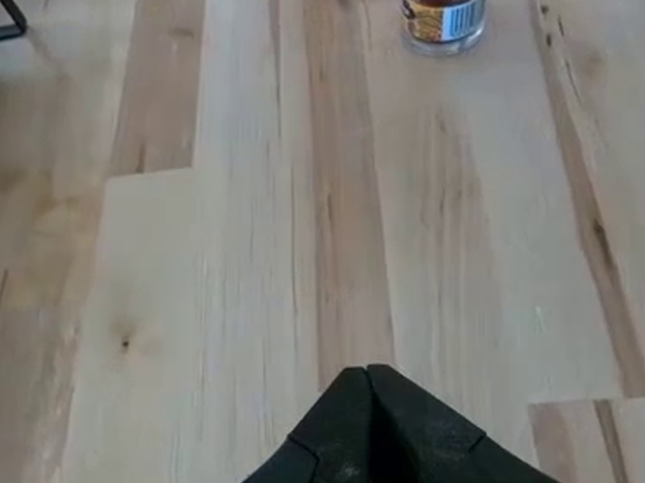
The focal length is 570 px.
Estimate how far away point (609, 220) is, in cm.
22.5
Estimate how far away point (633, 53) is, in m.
0.26
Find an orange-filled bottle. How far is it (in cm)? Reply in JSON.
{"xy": [447, 14], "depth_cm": 25.6}
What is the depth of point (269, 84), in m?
0.29
